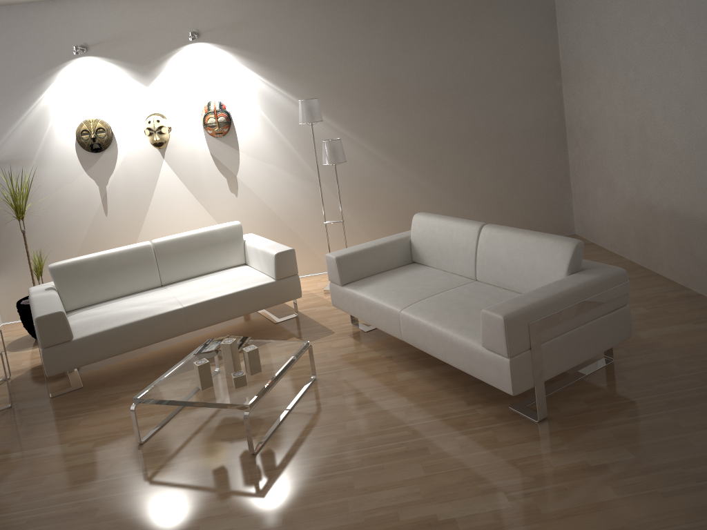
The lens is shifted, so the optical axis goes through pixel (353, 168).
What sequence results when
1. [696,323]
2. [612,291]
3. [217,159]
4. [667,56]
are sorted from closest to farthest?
[612,291] → [696,323] → [667,56] → [217,159]

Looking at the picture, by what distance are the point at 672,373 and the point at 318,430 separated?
1878 mm

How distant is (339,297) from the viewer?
4.18 meters

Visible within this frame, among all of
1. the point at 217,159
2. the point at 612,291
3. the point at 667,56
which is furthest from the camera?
the point at 217,159

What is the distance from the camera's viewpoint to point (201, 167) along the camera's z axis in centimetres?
555

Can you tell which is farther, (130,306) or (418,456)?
(130,306)

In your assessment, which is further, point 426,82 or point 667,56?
point 426,82

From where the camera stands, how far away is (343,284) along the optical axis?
415cm

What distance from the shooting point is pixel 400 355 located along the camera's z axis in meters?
3.83

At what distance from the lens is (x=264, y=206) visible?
5651 millimetres

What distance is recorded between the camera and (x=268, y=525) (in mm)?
2443

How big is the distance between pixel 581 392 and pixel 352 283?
1.60m

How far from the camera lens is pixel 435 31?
562cm

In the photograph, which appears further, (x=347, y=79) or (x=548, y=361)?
(x=347, y=79)

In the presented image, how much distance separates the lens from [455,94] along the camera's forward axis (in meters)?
5.71

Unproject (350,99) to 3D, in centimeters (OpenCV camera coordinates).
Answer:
(-3, -64, 562)

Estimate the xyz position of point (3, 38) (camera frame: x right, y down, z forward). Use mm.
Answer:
(-3045, -1124, 5254)

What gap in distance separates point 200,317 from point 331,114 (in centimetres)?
226

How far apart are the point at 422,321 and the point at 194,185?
9.71 ft

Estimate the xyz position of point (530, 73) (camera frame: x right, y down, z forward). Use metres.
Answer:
(1.69, -0.90, 5.76)

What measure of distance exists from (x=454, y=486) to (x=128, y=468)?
1596 mm

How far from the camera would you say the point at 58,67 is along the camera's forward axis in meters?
5.32

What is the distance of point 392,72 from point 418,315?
279cm
